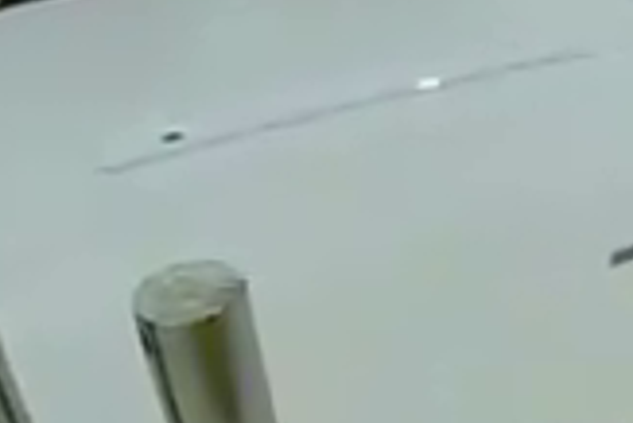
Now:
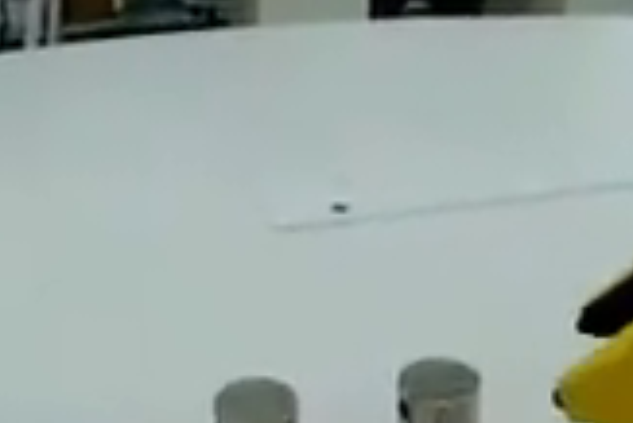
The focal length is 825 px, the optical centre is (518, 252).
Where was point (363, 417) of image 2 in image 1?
hidden
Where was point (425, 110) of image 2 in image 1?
[277, 29]
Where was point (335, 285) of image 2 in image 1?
[160, 218]
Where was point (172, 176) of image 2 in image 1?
out of view
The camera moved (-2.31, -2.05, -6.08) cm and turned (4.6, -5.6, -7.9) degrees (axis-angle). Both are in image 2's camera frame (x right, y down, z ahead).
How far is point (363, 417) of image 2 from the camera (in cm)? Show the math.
In image 1: hidden, so can't triangulate
Depth ≈ 28.0 cm
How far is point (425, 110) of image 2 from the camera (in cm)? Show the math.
In image 1: (277, 29)
Lens distortion: too large to triangulate
Depth ≈ 64.5 cm
